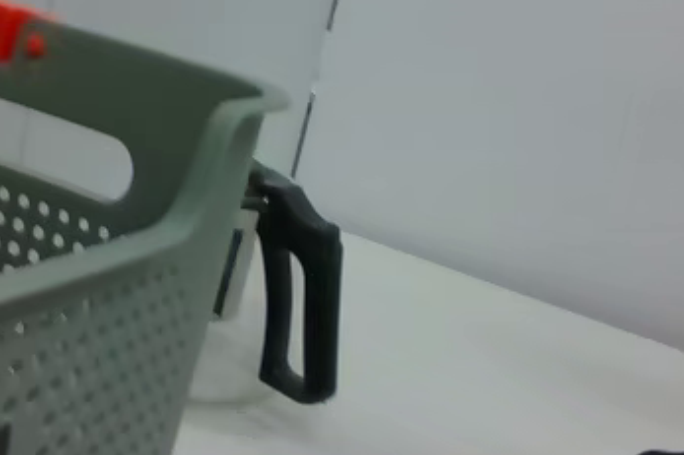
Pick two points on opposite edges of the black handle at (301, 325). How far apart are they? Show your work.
Actual size ≈ 11.2 cm
Opposite edges: (292, 181), (307, 403)
Size in pixels = √((307 − 292)² + (403 − 181)²) = 223 px
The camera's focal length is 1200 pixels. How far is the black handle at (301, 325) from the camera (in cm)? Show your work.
Depth = focal length × actual size / size in pixels = 1200 × 11.2 / 223 = 60.3 cm
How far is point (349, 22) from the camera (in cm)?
101.9
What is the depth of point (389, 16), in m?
1.002
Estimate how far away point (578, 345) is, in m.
0.851
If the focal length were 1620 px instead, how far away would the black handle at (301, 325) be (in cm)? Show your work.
Depth = focal length × actual size / size in pixels = 1620 × 11.2 / 223 = 81.4 cm
